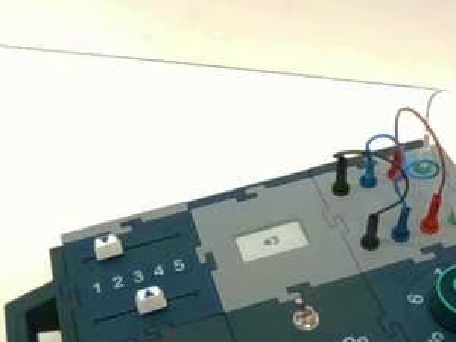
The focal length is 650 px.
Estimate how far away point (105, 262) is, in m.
0.478
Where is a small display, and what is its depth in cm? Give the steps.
Position in the image: (275, 239)
Edge pixels: (239, 250), (303, 232)
Apparent span = √((303 - 239)² + (250 - 232)²) = 66 px
Physical span ≈ 4.9 cm
Depth = focal length × physical span / apparent span = 650 × 4.9 / 66 = 48.3 cm
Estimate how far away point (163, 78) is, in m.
0.756
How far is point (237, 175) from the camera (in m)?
0.641
